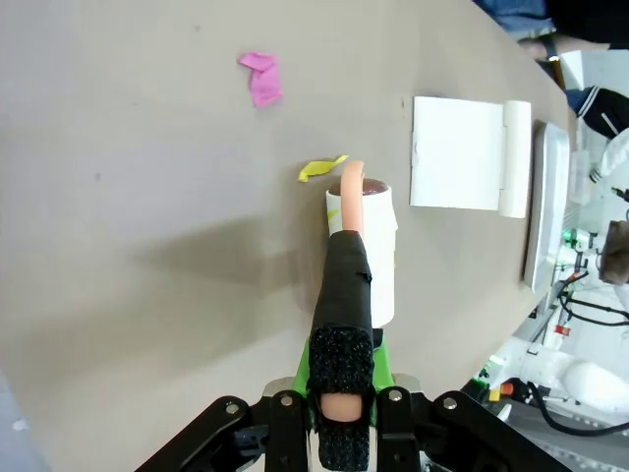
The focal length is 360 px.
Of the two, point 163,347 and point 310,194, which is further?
point 310,194

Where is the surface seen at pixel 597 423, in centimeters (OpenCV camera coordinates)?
(312.0, 201.1, 268.1)

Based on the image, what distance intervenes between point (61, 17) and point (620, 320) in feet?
12.09

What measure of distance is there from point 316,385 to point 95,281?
130mm

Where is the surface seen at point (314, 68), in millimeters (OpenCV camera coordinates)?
(0, -119, 226)

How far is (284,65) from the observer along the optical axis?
0.689 ft

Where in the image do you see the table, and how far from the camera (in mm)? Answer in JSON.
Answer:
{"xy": [147, 245], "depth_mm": 178}

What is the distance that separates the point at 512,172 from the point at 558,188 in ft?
2.17

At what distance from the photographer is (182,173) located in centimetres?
18.3

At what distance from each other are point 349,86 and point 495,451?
247 mm

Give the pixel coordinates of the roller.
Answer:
(381, 261)

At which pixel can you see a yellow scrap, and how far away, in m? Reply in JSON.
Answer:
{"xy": [322, 168], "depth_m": 0.246}

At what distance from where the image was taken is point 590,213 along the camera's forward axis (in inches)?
102.08

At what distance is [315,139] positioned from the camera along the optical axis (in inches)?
9.42

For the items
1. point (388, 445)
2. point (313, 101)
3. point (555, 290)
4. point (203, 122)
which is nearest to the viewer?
point (388, 445)

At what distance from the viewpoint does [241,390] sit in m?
0.24

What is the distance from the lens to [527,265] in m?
0.64

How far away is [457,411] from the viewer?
8.7 cm

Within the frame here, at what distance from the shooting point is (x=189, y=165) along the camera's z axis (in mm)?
185

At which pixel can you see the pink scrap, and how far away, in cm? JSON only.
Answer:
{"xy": [260, 81], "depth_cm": 20.1}

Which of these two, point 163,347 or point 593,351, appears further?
point 593,351
